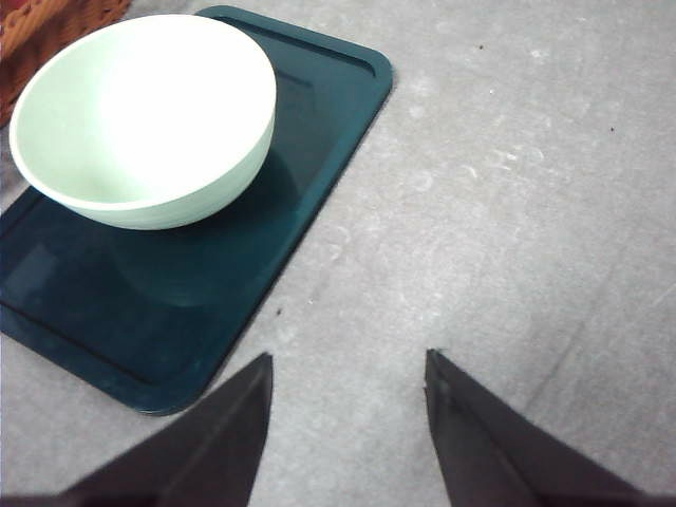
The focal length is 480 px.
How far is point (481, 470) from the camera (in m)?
0.085
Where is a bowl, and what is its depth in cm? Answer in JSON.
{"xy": [142, 127], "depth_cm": 29.5}
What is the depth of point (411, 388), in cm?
23.5
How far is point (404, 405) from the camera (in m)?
0.231
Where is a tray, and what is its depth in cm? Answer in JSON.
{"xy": [142, 312], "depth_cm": 25.3}
